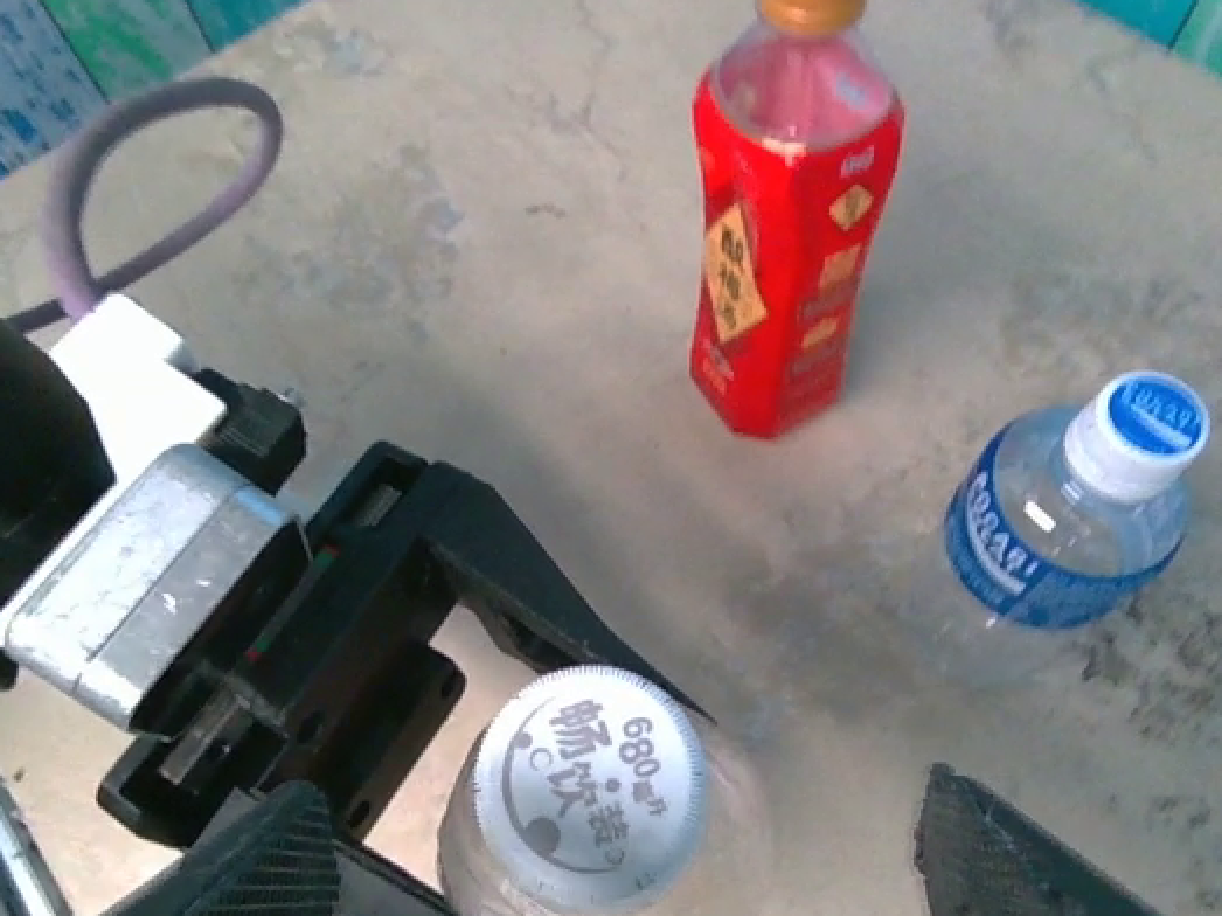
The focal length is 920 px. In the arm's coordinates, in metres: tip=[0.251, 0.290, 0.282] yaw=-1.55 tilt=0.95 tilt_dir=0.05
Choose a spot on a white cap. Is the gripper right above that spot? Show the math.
White cap: pixel (589, 772)
Spot straight below the gripper: (634, 845)
Error right in the picture ≈ -0.005 m
Error up in the picture ≈ 0.009 m
Picture right, in the arm's axes = (cos(yaw), sin(yaw)) = (cos(-1.55), sin(-1.55)) = (0.021, -1.000)
Picture up, in the arm's axes = (-sin(yaw), cos(yaw)) = (1.000, 0.021)
Move = error right × picture right + error up × picture up = -0.005 × (0.021, -1.000) + 0.009 × (1.000, 0.021) = (0.009, 0.005) m
New position = tip + move = (0.251, 0.290) + (0.009, 0.005) = (0.260, 0.295) m
Distance to move = √(0.009² + 0.005²) = 0.010 m
Lined up (within 0.02 m)? 0.010 < 0.02, so yes
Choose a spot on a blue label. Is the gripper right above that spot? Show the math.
Blue label: pixel (1155, 410)
Spot straight below the gripper: (634, 845)
Error right in the picture ≈ 0.138 m
Error up in the picture ≈ 0.121 m
Picture right, in the arm's axes = (cos(yaw), sin(yaw)) = (cos(-1.55), sin(-1.55)) = (0.021, -1.000)
Picture up, in the arm's axes = (-sin(yaw), cos(yaw)) = (1.000, 0.021)
Move = error right × picture right + error up × picture up = 0.138 × (0.021, -1.000) + 0.121 × (1.000, 0.021) = (0.124, -0.135) m
New position = tip + move = (0.251, 0.290) + (0.124, -0.135) = (0.375, 0.155) m
Distance to move = √(0.124² + (-0.135)²) = 0.183 m
Lined up (within 0.02 m)? 0.183 ≥ 0.02, so no
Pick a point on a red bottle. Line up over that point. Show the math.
Red bottle: pixel (795, 106)
Spot straight below the gripper: (634, 845)
Error right in the picture ≈ 0.048 m
Error up in the picture ≈ 0.222 m
Picture right, in the arm's axes = (cos(yaw), sin(yaw)) = (cos(-1.55), sin(-1.55)) = (0.021, -1.000)
Picture up, in the arm's axes = (-sin(yaw), cos(yaw)) = (1.000, 0.021)
Move = error right × picture right + error up × picture up = 0.048 × (0.021, -1.000) + 0.222 × (1.000, 0.021) = (0.223, -0.043) m
New position = tip + move = (0.251, 0.290) + (0.223, -0.043) = (0.474, 0.247) m
Distance to move = √(0.223² + (-0.043)²) = 0.227 m
Lined up to begin with (within 0.02 m)? 0.227 ≥ 0.02, so no
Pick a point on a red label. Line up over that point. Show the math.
Red label: pixel (790, 216)
Spot straight below the gripper: (634, 845)
Error right in the picture ≈ 0.048 m
Error up in the picture ≈ 0.207 m
Picture right, in the arm's axes = (cos(yaw), sin(yaw)) = (cos(-1.55), sin(-1.55)) = (0.021, -1.000)
Picture up, in the arm's axes = (-sin(yaw), cos(yaw)) = (1.000, 0.021)
Move = error right × picture right + error up × picture up = 0.048 × (0.021, -1.000) + 0.207 × (1.000, 0.021) = (0.208, -0.044) m
New position = tip + move = (0.251, 0.290) + (0.208, -0.044) = (0.459, 0.246) m
Distance to move = √(0.208² + (-0.044)²) = 0.213 m
Lined up to begin with (within 0.02 m)? 0.213 ≥ 0.02, so no
